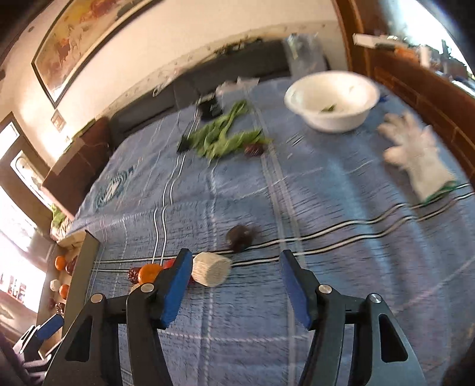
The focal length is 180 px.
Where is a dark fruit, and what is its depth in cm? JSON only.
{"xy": [239, 235], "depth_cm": 16.7}
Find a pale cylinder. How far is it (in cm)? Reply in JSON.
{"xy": [211, 268], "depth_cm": 14.6}
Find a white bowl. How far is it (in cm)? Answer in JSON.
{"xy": [331, 101], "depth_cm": 24.8}
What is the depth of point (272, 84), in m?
0.42
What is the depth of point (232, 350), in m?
0.12
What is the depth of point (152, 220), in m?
0.23
